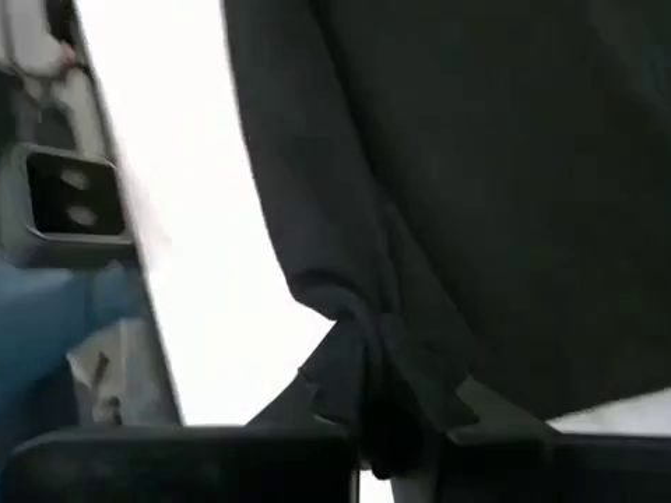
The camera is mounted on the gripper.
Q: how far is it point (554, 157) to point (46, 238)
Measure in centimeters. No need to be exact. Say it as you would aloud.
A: Nineteen centimetres.
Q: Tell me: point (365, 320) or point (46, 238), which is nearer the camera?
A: Point (365, 320).
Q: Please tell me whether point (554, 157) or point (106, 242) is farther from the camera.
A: Point (106, 242).
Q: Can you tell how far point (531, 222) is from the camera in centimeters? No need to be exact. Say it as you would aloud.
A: Twelve centimetres.
